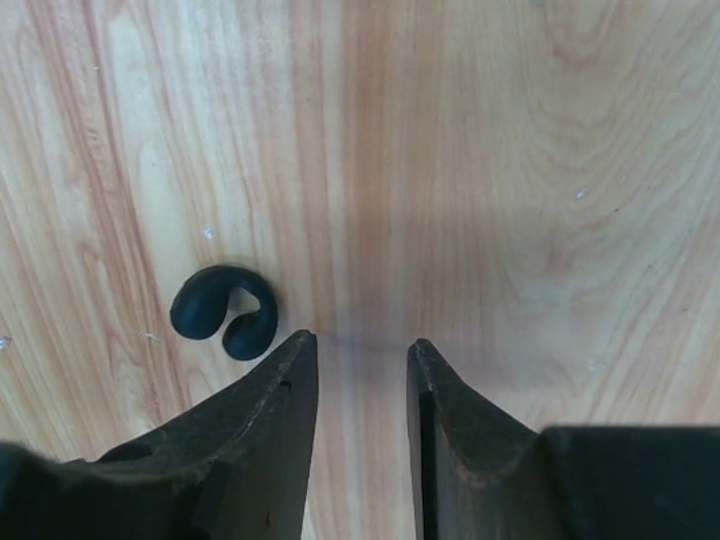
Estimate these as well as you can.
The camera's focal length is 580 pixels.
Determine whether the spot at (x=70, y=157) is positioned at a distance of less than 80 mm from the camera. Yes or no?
no
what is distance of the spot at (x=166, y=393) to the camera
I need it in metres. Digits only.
0.173
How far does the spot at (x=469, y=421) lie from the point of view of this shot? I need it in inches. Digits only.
3.4
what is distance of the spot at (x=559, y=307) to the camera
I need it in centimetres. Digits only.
14.4
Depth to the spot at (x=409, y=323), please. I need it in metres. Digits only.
0.151
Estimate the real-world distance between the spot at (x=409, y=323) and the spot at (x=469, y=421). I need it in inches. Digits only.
2.6
